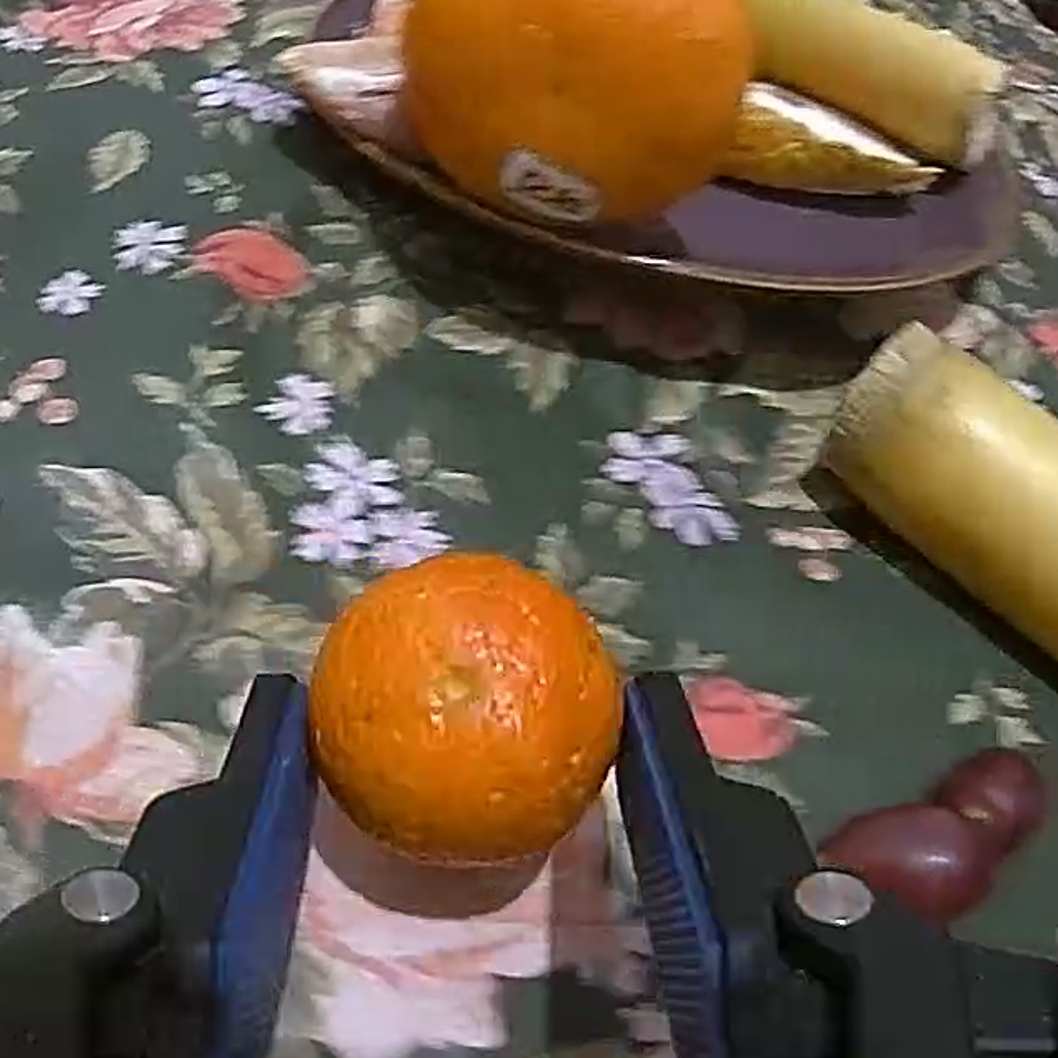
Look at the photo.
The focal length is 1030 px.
So which one is bigger in real life, the small orange at column 465, row 690 or the big knobbed orange at column 575, row 27?
The big knobbed orange
If the small orange at column 465, row 690 stays put, which way does the dark brown plate at column 733, row 230 go to reach it, right or left?
Left
From the small orange at column 465, row 690, is the dark brown plate at column 733, row 230 down or up in the frame?
Up
To get to the dark brown plate at column 733, row 230, what vertical direction in the photo does the big knobbed orange at column 575, row 27 need to move in?
Down
If someone dragged the small orange at column 465, row 690 to the big knobbed orange at column 575, row 27, would that drag bring the object closer to the camera or farther from it?
Farther
